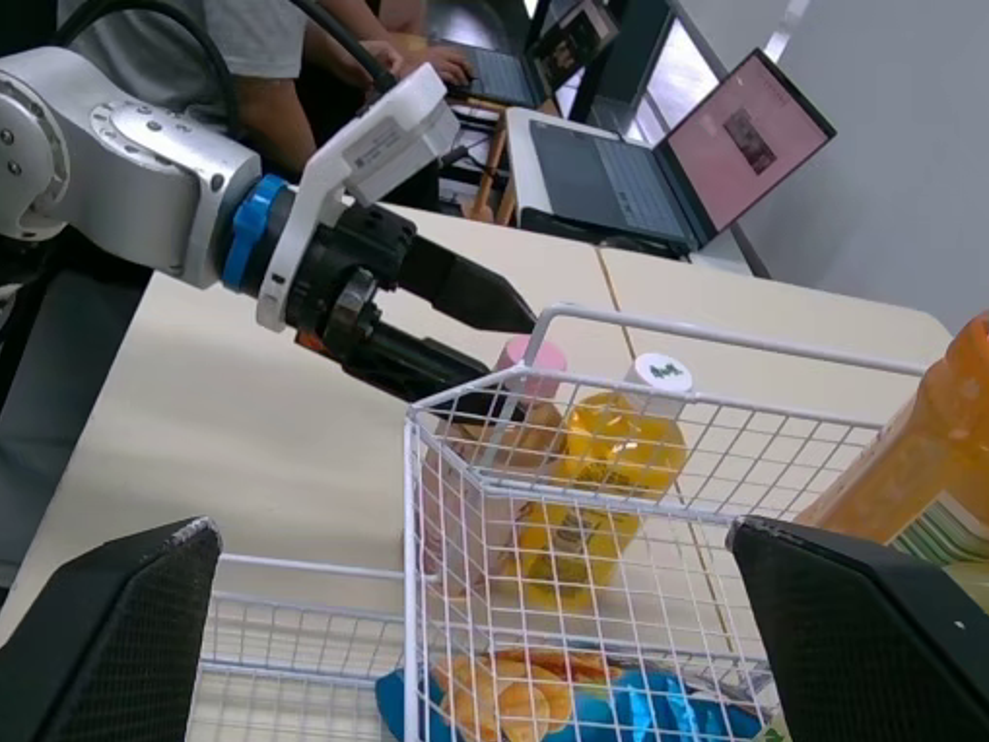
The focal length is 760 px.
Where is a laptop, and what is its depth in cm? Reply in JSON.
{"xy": [673, 195], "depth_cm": 115.5}
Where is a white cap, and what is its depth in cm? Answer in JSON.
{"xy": [655, 370], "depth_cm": 34.3}
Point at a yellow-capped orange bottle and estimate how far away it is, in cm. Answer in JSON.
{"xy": [945, 490], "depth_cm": 19.7}
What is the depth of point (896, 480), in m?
0.212
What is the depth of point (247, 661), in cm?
36.1
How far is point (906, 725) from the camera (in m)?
0.069
